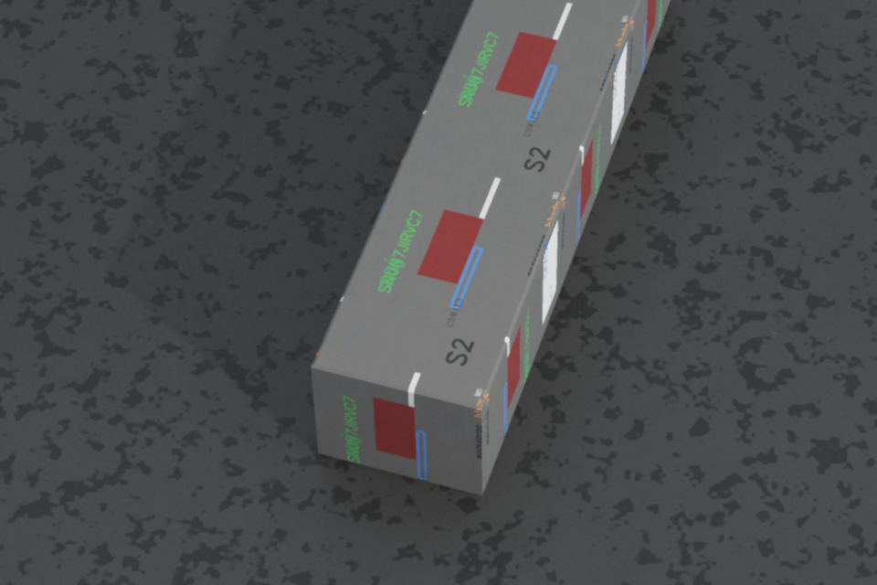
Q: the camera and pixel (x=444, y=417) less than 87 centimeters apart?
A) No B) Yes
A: B
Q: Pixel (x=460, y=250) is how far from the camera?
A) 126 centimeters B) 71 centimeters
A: B
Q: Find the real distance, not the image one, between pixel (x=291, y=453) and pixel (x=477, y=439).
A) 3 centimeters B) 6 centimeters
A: B
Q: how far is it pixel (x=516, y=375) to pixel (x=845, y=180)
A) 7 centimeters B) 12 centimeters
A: B
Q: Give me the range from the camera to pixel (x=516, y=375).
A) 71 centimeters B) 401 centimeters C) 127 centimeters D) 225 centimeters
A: A
